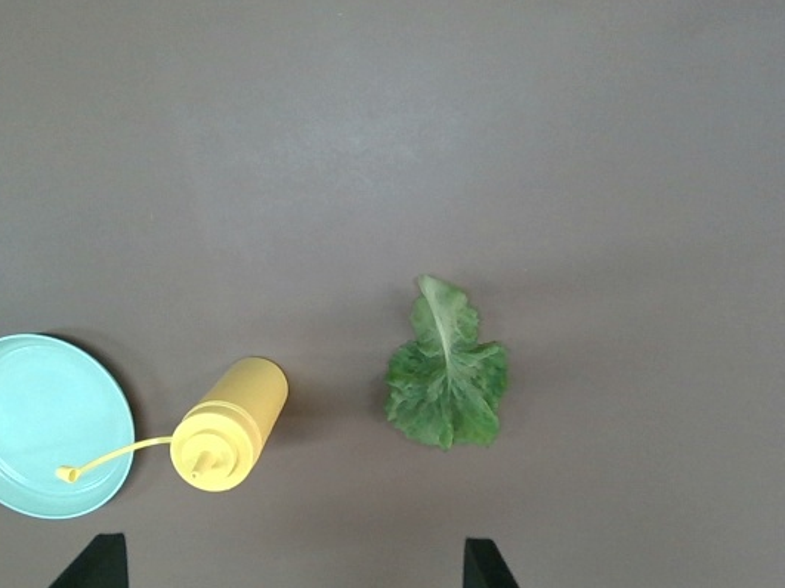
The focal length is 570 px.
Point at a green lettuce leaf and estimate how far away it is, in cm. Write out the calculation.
Pixel: (445, 380)
Edge pixels: (428, 443), (473, 307)
Size in pixels = √((473 − 428)² + (443 − 307)²) = 143 px
True size ≈ 13.9 cm
Depth = focal length × true size ÷ size in pixels = 570 × 13.9 ÷ 143 = 55.4 cm
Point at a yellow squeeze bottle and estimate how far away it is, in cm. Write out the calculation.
Pixel: (219, 439)
Edge pixels: (199, 401), (263, 444)
Size in pixels = √((263 − 199)² + (444 − 401)²) = 77 px
True size ≈ 5.8 cm
Depth = focal length × true size ÷ size in pixels = 570 × 5.8 ÷ 77 = 42.9 cm
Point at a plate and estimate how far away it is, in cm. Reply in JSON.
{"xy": [34, 407], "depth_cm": 59.2}
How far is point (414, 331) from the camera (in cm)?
54.3
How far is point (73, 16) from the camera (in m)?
0.508
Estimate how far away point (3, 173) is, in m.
0.546
